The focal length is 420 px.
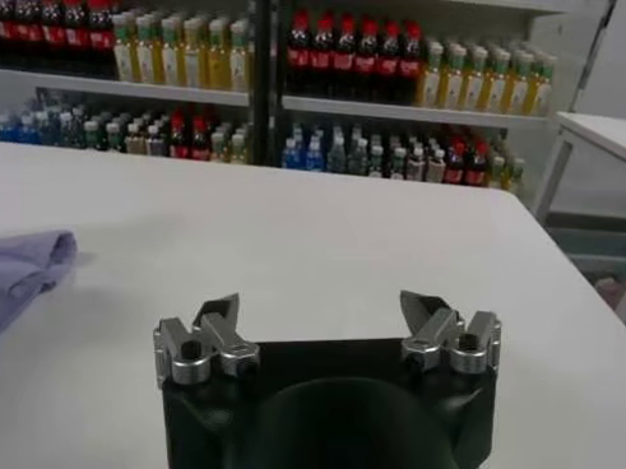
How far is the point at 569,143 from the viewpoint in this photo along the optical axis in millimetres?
1211

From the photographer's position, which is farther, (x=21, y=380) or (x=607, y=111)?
(x=607, y=111)

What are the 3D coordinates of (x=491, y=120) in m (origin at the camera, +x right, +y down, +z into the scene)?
(0.588, -0.374, 1.364)

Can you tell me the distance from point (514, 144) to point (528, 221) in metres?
1.25

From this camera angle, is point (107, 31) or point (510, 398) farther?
point (107, 31)

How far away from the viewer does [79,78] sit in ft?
4.43

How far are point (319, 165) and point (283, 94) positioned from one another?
26.1 cm

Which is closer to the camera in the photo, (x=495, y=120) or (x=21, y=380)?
(x=21, y=380)

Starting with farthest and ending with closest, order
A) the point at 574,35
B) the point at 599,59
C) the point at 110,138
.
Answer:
the point at 599,59 → the point at 110,138 → the point at 574,35

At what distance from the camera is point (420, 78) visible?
4.461 feet

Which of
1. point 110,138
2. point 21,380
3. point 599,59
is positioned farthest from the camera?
point 599,59

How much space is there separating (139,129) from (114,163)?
92.8 cm

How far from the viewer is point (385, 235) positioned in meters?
0.51

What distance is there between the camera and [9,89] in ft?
5.09

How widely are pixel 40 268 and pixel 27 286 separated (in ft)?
0.09

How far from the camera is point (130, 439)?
268 mm

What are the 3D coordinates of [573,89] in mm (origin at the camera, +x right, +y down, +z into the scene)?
(800, -444, 1260)

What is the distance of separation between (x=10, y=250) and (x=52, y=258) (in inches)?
1.66

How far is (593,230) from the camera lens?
230.9 centimetres

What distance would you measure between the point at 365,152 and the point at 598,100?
1.27m

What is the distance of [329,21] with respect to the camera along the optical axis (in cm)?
133.3

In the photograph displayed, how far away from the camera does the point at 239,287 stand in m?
0.41

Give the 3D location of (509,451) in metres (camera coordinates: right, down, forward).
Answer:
(0.131, 0.145, 0.273)
